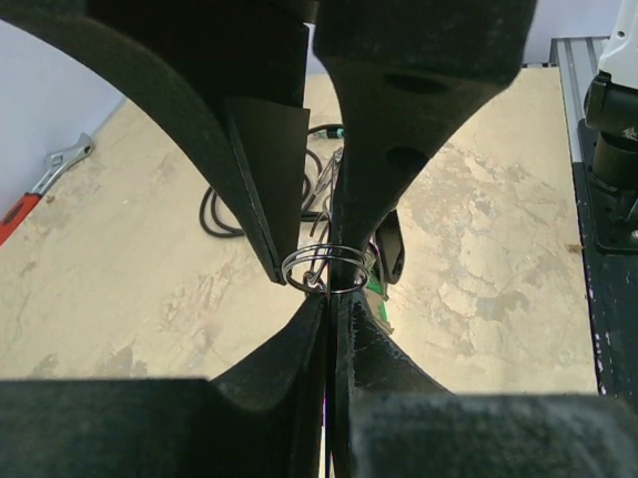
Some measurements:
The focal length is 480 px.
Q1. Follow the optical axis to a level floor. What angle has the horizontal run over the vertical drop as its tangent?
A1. approximately 42°

